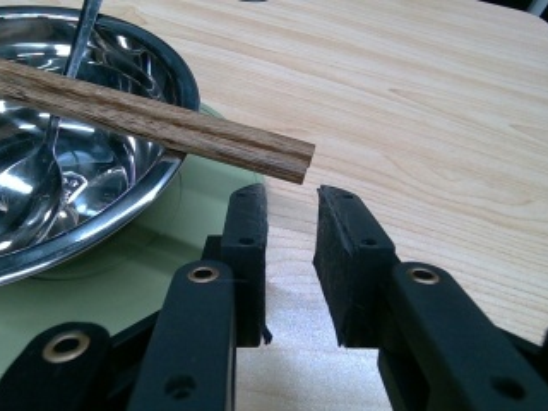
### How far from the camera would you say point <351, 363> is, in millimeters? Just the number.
137

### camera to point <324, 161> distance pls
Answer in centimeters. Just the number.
19.7

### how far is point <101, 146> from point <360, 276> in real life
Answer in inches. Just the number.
5.4

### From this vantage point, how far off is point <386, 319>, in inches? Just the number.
2.9

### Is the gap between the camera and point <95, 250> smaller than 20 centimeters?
Yes

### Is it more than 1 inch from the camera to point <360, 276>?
Yes

